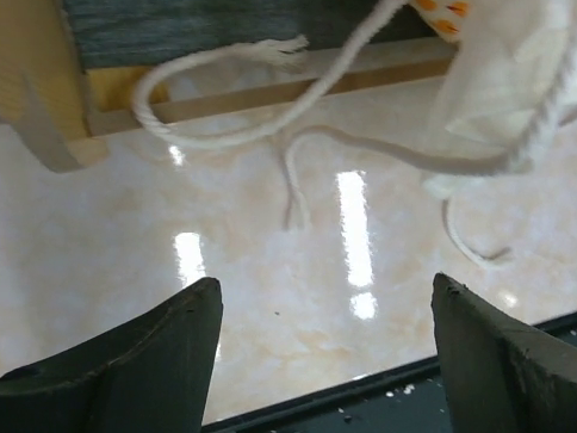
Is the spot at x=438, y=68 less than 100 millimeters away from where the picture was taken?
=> no
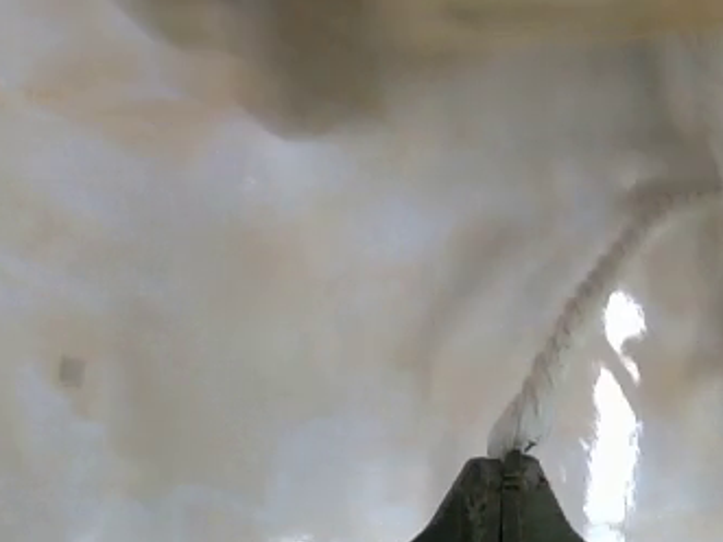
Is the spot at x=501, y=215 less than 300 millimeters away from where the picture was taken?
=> yes
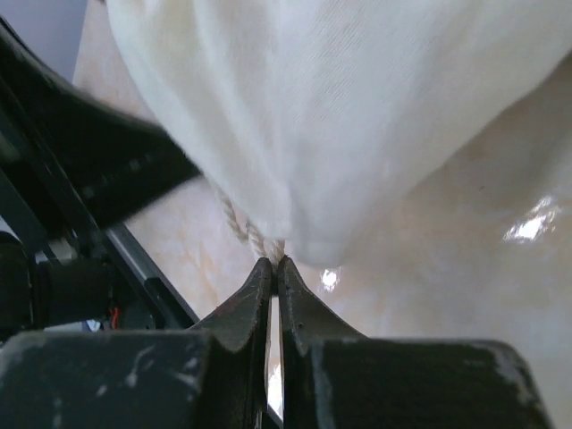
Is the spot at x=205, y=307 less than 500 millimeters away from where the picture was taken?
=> yes
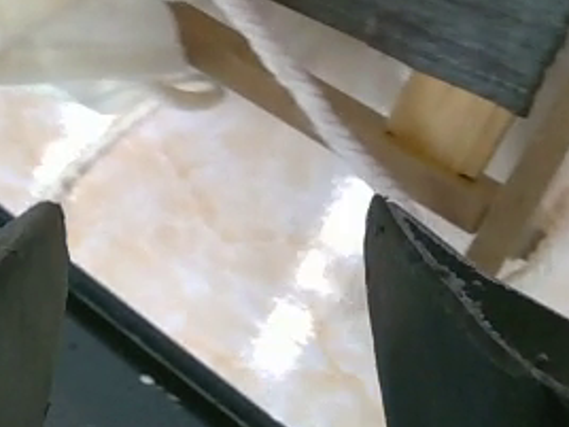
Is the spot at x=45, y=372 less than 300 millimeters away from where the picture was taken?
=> yes
